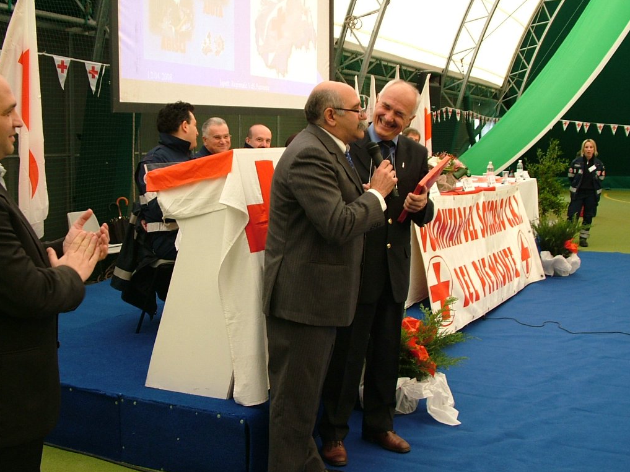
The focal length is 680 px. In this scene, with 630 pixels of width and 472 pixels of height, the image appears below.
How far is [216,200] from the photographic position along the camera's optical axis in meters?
2.92

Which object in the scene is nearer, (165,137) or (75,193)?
(165,137)

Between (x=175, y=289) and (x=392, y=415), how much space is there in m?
1.16

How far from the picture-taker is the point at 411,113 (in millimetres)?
3009

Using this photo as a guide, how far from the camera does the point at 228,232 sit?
285 cm

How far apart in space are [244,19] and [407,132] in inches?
82.6

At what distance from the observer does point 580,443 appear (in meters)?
3.22

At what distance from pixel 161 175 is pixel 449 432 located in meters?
1.85

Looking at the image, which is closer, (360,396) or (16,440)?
(16,440)

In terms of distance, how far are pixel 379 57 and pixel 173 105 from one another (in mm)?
11577

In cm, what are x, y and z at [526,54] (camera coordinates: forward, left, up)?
(2113, -664, 571)

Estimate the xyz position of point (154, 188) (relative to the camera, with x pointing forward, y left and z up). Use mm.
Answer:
(3092, 734, 216)

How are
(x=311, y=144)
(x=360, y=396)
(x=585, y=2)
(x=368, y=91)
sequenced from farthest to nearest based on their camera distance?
(x=585, y=2) → (x=368, y=91) → (x=360, y=396) → (x=311, y=144)

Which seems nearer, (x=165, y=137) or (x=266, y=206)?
(x=266, y=206)

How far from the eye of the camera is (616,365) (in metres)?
4.36

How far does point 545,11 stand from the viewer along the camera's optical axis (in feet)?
64.8

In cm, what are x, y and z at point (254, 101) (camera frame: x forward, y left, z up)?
(521, 46, 104)

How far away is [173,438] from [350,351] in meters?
0.83

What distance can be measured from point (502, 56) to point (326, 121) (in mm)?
19654

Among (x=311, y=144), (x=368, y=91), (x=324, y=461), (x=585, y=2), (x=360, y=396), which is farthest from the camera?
(x=585, y=2)

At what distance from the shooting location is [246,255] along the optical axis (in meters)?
2.86

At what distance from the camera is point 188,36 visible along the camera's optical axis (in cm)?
452

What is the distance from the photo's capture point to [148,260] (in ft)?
13.4
